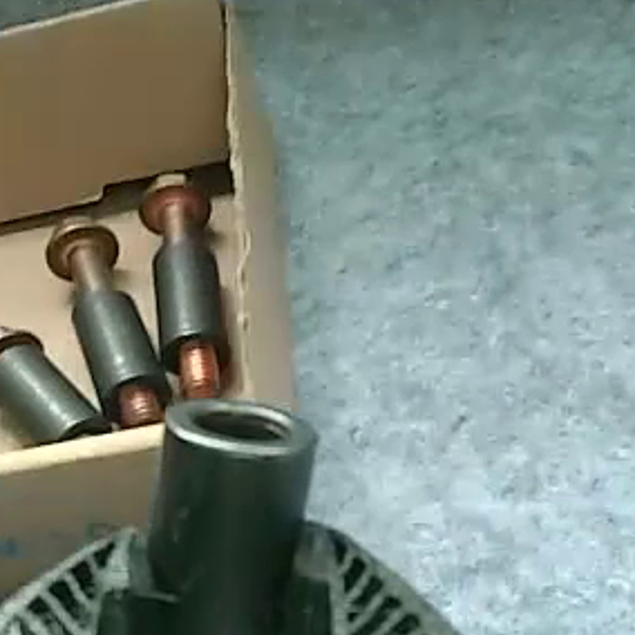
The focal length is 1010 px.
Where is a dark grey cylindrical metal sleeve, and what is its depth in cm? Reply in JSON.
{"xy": [238, 461], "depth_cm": 10.8}
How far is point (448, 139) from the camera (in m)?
0.30
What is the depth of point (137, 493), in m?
0.20
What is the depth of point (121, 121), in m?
0.30
